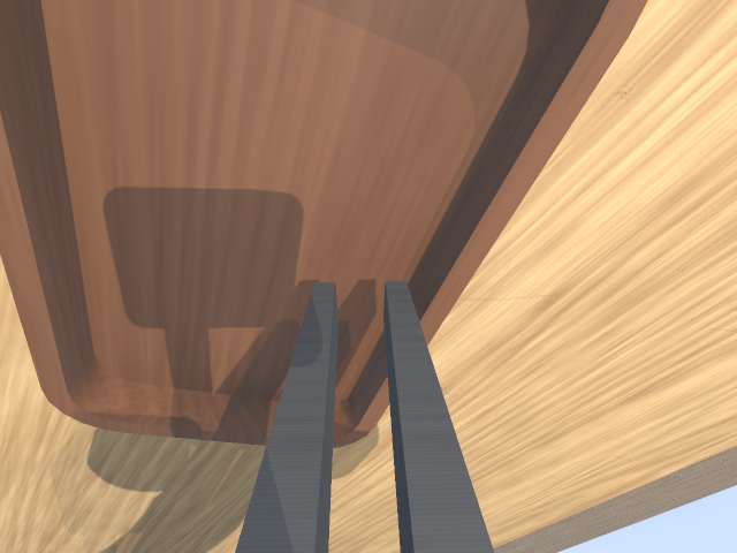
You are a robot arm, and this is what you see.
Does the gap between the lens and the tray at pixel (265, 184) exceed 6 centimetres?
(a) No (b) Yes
b
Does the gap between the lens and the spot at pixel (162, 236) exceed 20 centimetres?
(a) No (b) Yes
a
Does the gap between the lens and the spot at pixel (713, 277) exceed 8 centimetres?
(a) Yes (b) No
a
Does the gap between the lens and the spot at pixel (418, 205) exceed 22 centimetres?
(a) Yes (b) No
b
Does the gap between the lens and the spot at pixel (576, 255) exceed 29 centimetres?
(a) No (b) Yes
a
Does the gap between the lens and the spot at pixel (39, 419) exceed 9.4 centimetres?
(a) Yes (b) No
a
